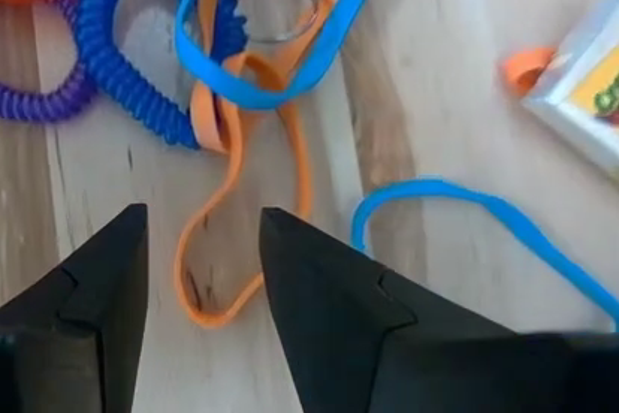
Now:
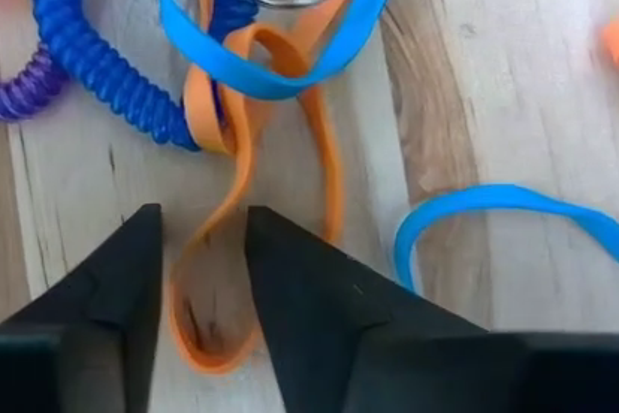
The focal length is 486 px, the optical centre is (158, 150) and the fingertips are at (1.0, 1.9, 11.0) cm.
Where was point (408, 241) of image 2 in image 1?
[362, 224]
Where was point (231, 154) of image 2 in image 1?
[226, 153]
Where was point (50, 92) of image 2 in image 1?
[82, 101]
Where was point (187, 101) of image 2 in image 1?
[193, 110]
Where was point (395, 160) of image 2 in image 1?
[351, 159]
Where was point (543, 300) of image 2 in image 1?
[465, 271]
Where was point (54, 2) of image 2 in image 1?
[91, 32]
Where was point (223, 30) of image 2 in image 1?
[221, 56]
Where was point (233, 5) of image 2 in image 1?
[229, 37]
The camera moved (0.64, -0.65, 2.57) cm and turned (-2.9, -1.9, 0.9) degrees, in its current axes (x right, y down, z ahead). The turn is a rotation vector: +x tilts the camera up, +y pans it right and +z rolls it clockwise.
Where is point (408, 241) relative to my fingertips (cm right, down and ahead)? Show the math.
Same point in image 1: (362, 224)
Lens distortion: small
Without the rotation = (362, 224) rotated by (2.9, 1.9, -0.9) degrees = (381, 197)
Disparity in y = 197 - 241 = -44 px
Pixels from centre = 197 - 150 = 47 px
Depth = (focal length * move down - pixels from centre * move ahead) / disparity = (486 * (-0.65) - 47 * 2.57) / (-44) = (-315.9 - 120.79) / (-44) = -436.69 / (-44) = 9.9 cm
Right of the camera = (x - centre x) * depth / focal length = (408 - 158) * 9.9 / 486 = 5.1 cm
Down from the camera = (y - centre y) * depth / focal length = (241 - 150) * 9.9 / 486 = 1.9 cm
From the fingertips = (right, down, depth) - fingertips = (5.1, 1.9, 9.9) - (1.0, 1.9, 11.0) = (4.1, 0.0, -1.1) cm
Is that point where the fingertips would close? maybe
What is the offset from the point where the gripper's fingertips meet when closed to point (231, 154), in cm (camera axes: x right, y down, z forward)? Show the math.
Same point in image 1: (226, 153)
Lens distortion: small
Without the rotation = (226, 153) rotated by (2.9, 1.9, -0.9) degrees = (242, 127)
Disparity in y = 127 - 154 = -27 px
Pixels from centre = 127 - 150 = -23 px
Depth = (focal length * move down - pixels from centre * move ahead) / disparity = (486 * (-0.65) - (-23) * 2.57) / (-27) = (-315.9 - (-59.11)) / (-27) = -256.79 / (-27) = 9.5 cm
Right of the camera = (x - centre x) * depth / focal length = (231 - 158) * 9.5 / 486 = 1.4 cm
Down from the camera = (y - centre y) * depth / focal length = (154 - 150) * 9.5 / 486 = 0.1 cm
From the fingertips = (right, down, depth) - fingertips = (1.4, 0.1, 9.5) - (1.0, 1.9, 11.0) = (0.4, -1.8, -1.5) cm
Is that point where the fingertips would close? no
